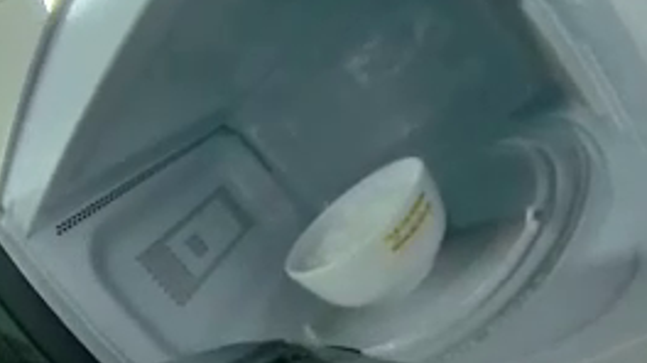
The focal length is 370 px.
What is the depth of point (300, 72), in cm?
36.7
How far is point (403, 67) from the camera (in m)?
0.332
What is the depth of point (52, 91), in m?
0.132
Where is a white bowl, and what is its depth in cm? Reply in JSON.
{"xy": [371, 246], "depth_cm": 16.7}
